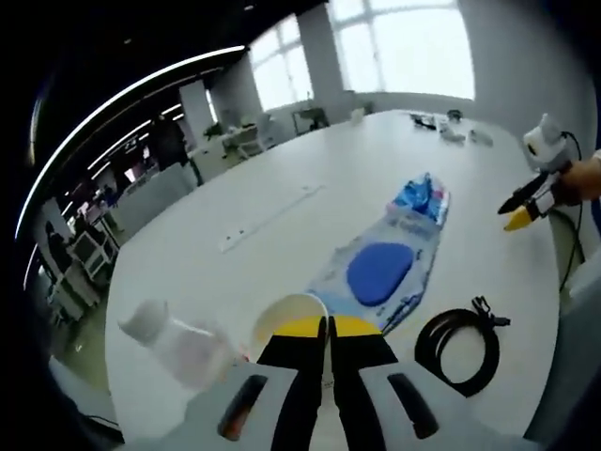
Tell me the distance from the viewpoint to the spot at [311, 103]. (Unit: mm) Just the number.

2770

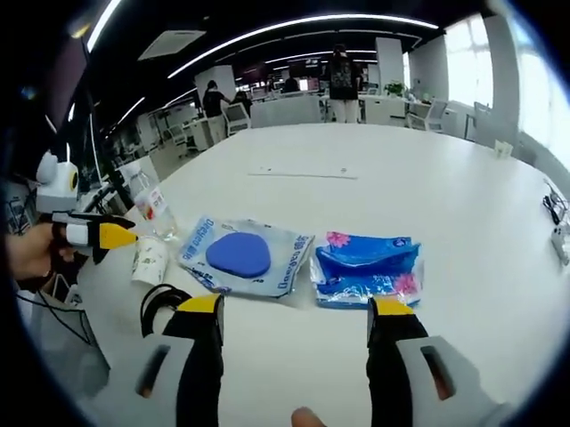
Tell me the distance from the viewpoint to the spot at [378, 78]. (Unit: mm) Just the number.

3672

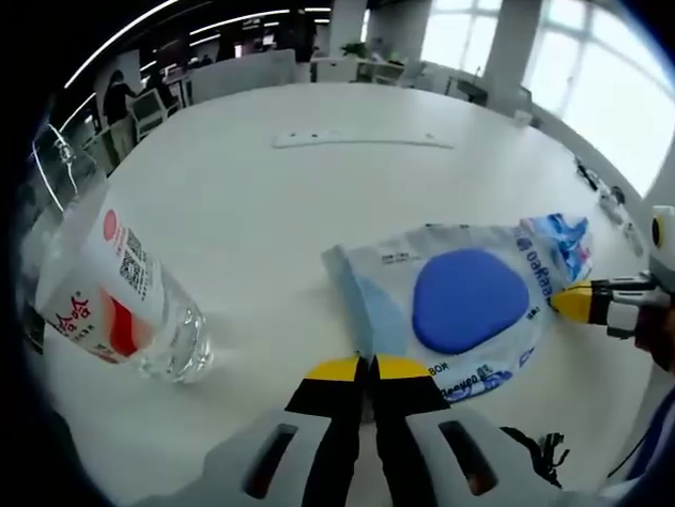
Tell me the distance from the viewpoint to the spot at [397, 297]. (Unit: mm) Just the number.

139

